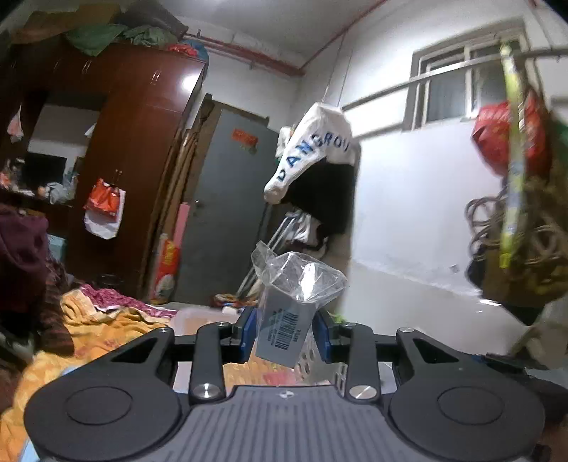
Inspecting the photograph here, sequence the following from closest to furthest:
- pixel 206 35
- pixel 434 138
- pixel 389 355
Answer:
pixel 389 355 < pixel 434 138 < pixel 206 35

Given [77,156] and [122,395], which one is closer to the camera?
[122,395]

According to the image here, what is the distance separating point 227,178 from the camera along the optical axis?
8.309 feet

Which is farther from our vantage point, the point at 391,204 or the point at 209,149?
the point at 209,149

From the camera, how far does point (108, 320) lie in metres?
0.84

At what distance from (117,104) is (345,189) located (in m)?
2.06

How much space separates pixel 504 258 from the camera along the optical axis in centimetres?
40.4

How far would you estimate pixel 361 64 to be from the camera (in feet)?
5.10

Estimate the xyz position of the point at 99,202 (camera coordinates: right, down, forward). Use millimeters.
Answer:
(-1514, -412, 1761)

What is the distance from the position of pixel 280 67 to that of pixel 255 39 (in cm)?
48.3

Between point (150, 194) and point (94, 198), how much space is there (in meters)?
0.51

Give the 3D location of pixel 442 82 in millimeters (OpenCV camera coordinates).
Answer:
(819, -879, 973)

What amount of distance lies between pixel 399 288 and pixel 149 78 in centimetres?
250.0

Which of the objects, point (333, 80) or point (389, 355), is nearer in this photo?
point (389, 355)

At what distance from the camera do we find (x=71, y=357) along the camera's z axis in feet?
1.87

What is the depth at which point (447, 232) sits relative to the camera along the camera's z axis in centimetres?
82.0

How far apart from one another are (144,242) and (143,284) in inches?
16.88

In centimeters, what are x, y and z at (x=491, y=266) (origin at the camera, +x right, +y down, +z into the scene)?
(46.8, 3.1, 46.1)

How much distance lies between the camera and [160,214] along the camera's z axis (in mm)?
2282

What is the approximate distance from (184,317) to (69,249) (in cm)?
227.1

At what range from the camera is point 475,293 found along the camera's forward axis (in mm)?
668

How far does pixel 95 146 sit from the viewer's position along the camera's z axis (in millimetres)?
1720

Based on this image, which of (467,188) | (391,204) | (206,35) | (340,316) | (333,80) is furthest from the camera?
(206,35)
